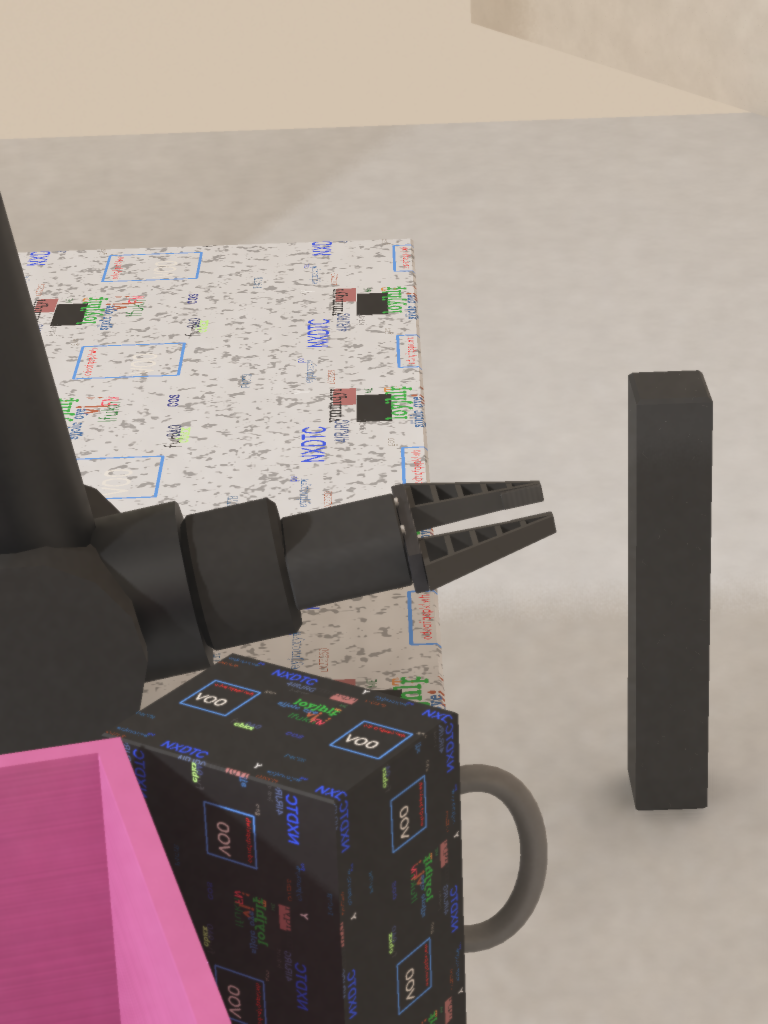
(1) Farther one, the point at (472,945) or the point at (131,975)?
Solution: The point at (472,945).
(2) Checking: how far is the point at (301,878) from my camera right now, in centimeters?
Solution: 77.5 cm.
(3) depth check: the point at (107,738) beyond the point at (392,145)?
Solution: No.
(4) How much distance separates the camera from the point at (99,478), in centimeters?
Solution: 145.4 cm.
(5) Estimate how far the point at (107,738) lies from the point at (99,478) in the physical scene. Give it in centimeters.
Solution: 66.2 cm.
(6) What's the 3D distance the point at (392,145) to the point at (131,975), in centimeters?
Solution: 432.6 cm.
